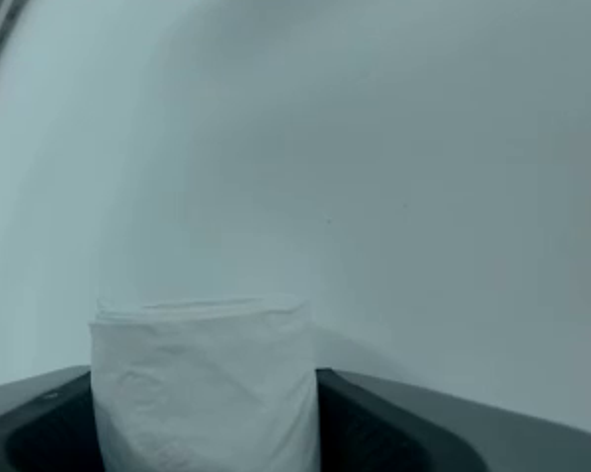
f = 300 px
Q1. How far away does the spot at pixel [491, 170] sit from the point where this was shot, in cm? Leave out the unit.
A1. 9.3

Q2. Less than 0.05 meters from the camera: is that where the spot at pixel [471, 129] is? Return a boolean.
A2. false

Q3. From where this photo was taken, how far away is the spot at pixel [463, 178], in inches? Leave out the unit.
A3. 3.8

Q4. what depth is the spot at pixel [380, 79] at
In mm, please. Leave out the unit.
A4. 111

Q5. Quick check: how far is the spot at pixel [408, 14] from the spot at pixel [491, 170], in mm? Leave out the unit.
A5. 71

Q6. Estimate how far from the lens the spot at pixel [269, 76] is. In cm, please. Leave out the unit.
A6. 13.4

